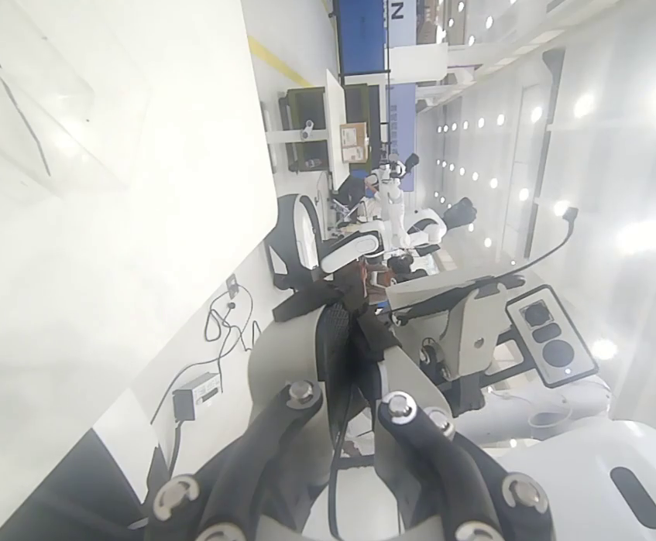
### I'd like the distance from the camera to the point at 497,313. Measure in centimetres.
14 centimetres

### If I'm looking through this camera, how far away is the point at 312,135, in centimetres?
227 centimetres

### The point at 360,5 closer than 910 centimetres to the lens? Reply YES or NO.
YES

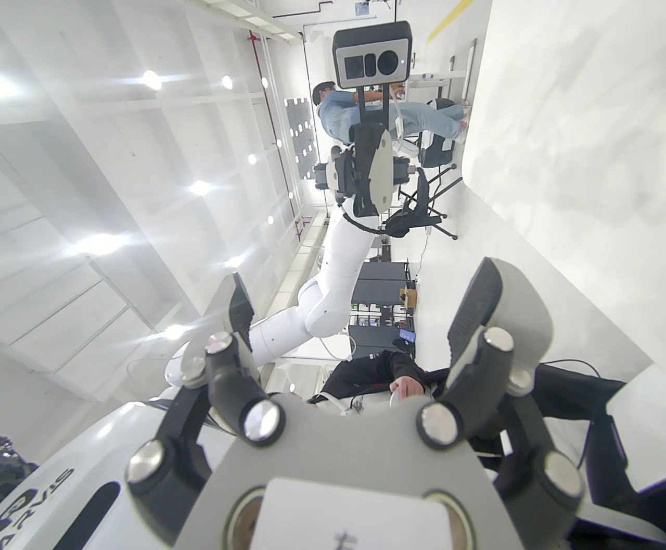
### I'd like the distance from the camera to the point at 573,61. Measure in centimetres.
20 centimetres

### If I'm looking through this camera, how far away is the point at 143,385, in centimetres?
355 centimetres

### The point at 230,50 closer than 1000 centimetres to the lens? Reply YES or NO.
YES

